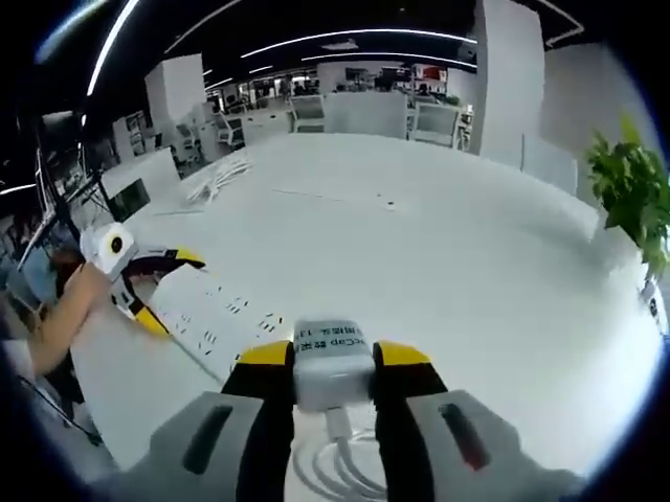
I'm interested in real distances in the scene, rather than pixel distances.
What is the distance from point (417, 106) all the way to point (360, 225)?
1972mm

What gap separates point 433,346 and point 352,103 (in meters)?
1.227

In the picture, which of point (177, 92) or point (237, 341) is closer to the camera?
point (237, 341)

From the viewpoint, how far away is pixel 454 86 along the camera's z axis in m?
2.926

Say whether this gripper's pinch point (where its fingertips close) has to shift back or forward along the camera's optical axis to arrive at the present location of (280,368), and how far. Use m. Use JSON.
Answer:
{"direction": "back", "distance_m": 0.050}

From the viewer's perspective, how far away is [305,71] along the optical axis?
3.604m

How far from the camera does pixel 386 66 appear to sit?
3218mm

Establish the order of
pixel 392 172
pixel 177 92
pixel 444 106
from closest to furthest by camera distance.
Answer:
pixel 392 172
pixel 444 106
pixel 177 92

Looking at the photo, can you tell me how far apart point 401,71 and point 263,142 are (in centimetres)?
417.1

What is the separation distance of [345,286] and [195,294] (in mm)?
183

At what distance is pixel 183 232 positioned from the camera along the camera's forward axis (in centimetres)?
37.0

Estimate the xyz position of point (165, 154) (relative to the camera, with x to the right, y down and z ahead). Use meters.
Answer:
(-1.651, -0.931, 1.552)

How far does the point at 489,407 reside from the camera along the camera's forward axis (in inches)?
5.10

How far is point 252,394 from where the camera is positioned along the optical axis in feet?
0.199

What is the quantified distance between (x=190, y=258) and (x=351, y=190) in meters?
0.329

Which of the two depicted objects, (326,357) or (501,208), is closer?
(326,357)

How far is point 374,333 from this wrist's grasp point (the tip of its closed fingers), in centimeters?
9.3

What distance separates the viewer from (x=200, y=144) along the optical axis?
295.7 cm

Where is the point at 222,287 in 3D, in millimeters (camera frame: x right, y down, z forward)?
(-132, 45, 234)

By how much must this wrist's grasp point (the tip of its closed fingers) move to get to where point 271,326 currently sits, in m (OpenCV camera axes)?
(-0.069, 0.017, 0.062)

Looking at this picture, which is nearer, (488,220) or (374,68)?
(488,220)

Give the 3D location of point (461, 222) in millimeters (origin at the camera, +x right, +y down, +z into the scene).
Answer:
(229, -48, 351)

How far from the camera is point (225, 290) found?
230mm

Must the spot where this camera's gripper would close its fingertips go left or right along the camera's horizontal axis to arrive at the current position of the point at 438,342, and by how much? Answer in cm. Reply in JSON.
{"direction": "right", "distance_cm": 9.5}

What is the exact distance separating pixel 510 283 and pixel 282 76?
533.2 cm

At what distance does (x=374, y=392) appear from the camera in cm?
8.0

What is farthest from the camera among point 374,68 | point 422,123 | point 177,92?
point 374,68
